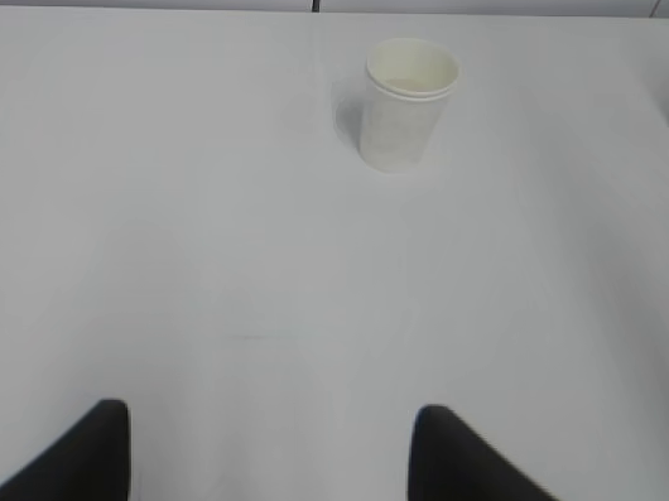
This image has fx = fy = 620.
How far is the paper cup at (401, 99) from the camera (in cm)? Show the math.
True span ≈ 10.4 cm
Opposite edges: (378, 169), (421, 41)
Apparent span = √((421 - 378)² + (169 - 41)²) = 135 px
Depth = focal length × true span / apparent span = 620 × 10.4 / 135 = 47.8 cm
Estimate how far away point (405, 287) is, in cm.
45.0
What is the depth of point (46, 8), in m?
0.674
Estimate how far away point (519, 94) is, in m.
0.606
